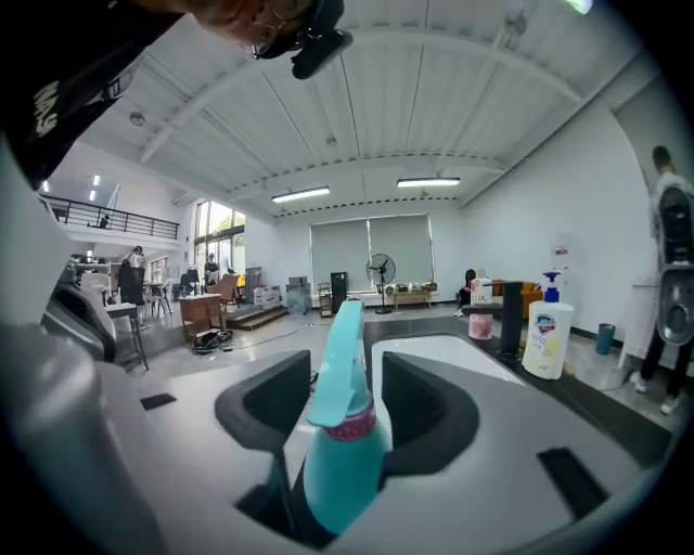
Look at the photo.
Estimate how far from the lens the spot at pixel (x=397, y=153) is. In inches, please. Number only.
86.8

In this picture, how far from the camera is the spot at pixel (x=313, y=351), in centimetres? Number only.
186.3

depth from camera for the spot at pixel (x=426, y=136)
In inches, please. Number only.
69.6

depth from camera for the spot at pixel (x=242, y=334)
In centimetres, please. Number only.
248.1

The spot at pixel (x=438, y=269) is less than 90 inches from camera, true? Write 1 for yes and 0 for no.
0

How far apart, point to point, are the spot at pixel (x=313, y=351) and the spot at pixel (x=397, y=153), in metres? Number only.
3.139

